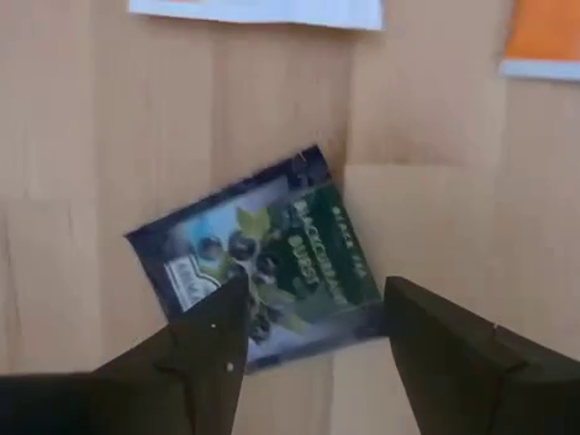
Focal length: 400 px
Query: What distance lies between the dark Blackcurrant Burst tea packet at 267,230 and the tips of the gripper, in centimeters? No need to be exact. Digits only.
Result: 3
